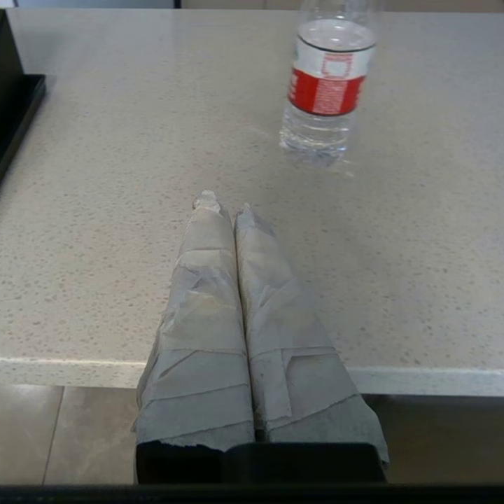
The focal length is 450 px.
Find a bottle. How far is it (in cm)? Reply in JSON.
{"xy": [339, 22], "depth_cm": 35.5}
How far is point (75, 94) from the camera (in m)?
0.525
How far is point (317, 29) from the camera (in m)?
0.366
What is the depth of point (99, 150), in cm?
45.9
